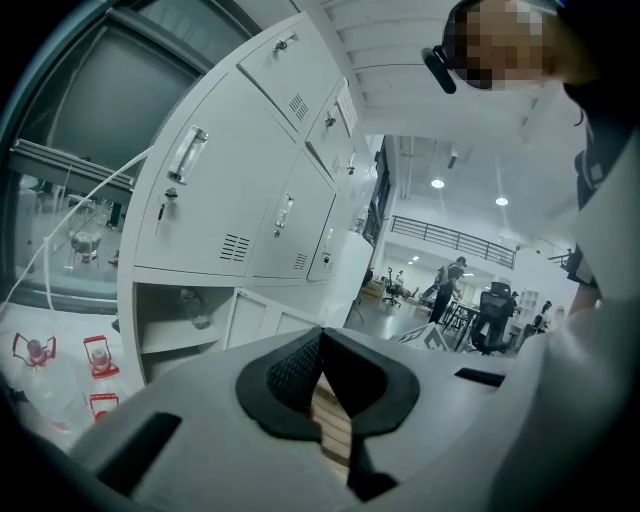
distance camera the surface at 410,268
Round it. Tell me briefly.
Maybe 4.9 m.

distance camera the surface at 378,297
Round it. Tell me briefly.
Maybe 4.4 m.

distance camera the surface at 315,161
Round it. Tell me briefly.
Maybe 0.5 m.

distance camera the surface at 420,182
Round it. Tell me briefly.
Maybe 4.4 m.

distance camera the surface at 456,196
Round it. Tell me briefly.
Maybe 4.0 m.

